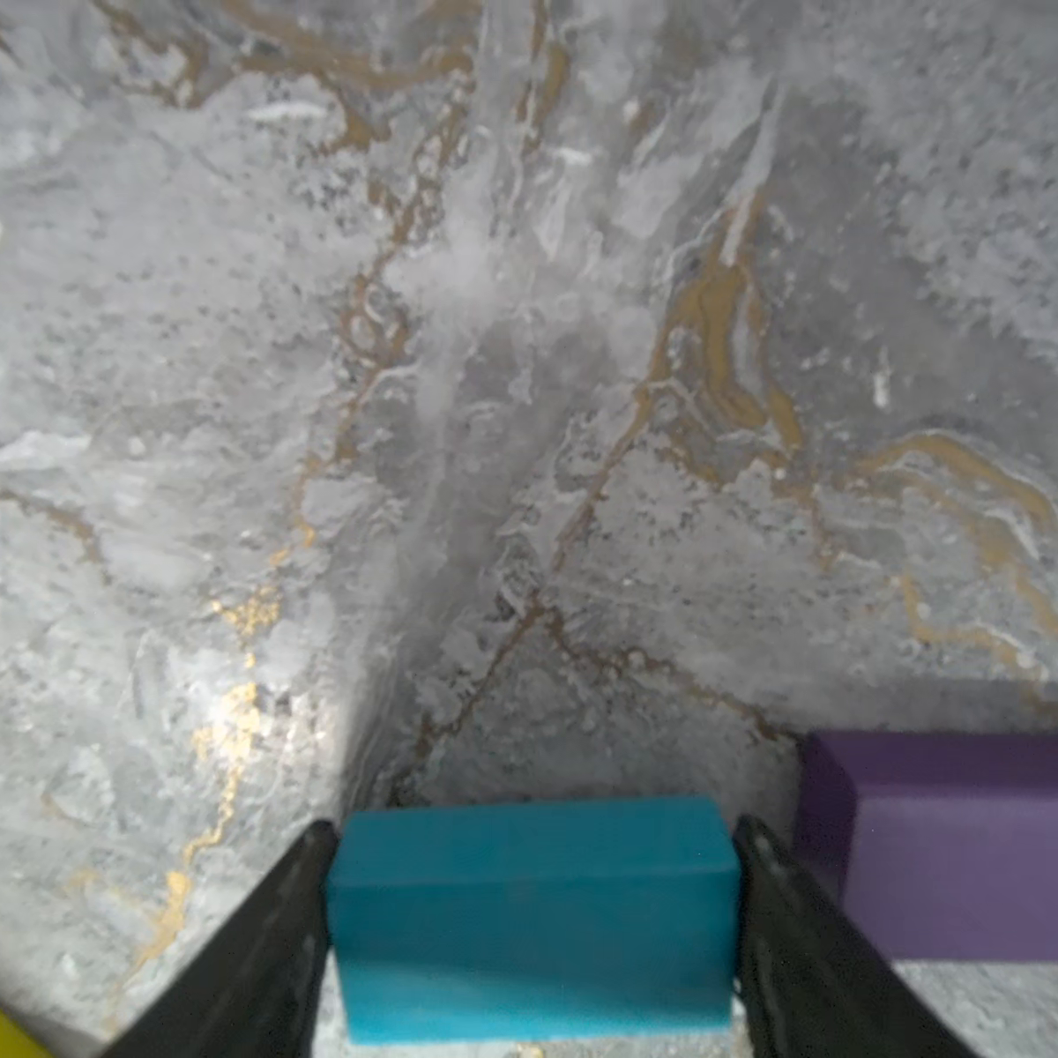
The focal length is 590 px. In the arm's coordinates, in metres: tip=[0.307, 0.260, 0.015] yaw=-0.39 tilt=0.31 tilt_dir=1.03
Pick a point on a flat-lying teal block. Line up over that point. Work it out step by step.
Flat-lying teal block: pixel (516, 920)
Spot straight below the gripper: (545, 856)
Error right in the image ~ -0.005 m
Error up in the image ~ 0.000 m
Image right, in the arm's axes = (cos(yaw), sin(yaw)) = (cos(-0.39), sin(-0.39)) = (0.925, -0.380)
Image up, in the arm's axes = (-sin(yaw), cos(yaw)) = (0.380, 0.925)
Move = error right * image right + error up * image up = -0.005 * (0.925, -0.380) + 0.000 * (0.380, 0.925) = (-0.005, 0.002) m
Target = tip + move = (0.307, 0.260) + (-0.005, 0.002) = (0.302, 0.262) m
Distance to move = sqrt((-0.005)**2 + 0.002**2) = 0.005 m
Already lined up (within 0.02 m)? 0.005 < 0.02, so yes
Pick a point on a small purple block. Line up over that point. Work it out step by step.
Small purple block: pixel (986, 846)
Spot straight below the gripper: (545, 856)
Error right in the image ~ 0.067 m
Error up in the image ~ 0.005 m
Image right, in the arm's axes = (cos(yaw), sin(yaw)) = (cos(-0.39), sin(-0.39)) = (0.925, -0.380)
Image up, in the arm's axes = (-sin(yaw), cos(yaw)) = (0.380, 0.925)
Move = error right * image right + error up * image up = 0.067 * (0.925, -0.380) + 0.005 * (0.380, 0.925) = (0.064, -0.021) m
Target = tip + move = (0.307, 0.260) + (0.064, -0.021) = (0.371, 0.239) m
Distance to move = sqrt(0.064**2 + (-0.021)**2) = 0.067 m
Already lined up (within 0.02 m)? 0.067 >= 0.02, so no
